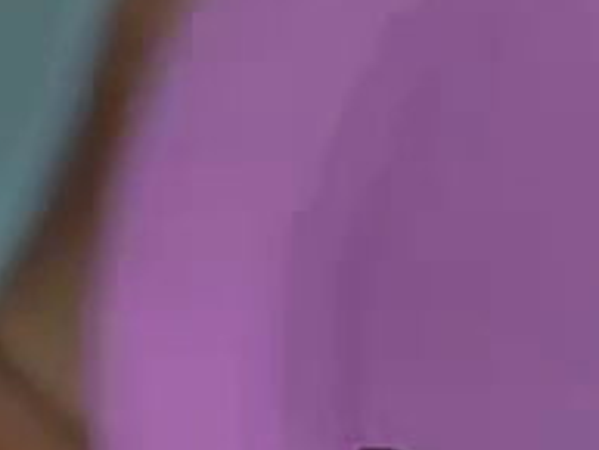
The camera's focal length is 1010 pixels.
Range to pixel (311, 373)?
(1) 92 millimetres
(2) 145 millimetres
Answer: 2
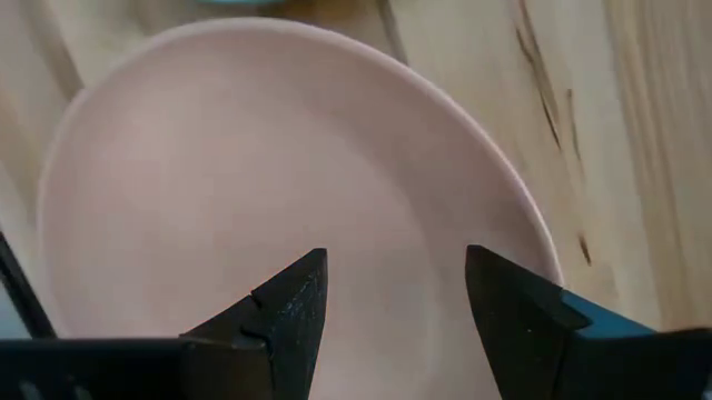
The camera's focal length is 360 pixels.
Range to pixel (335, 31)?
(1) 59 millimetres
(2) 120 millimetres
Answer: 2
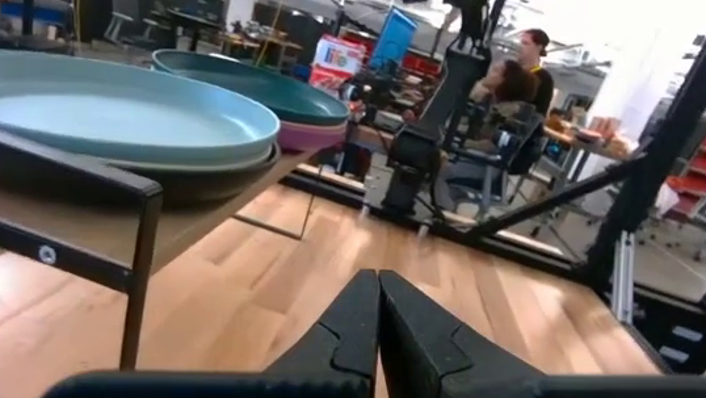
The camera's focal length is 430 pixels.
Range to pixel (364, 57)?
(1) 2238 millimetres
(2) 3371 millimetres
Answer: 1
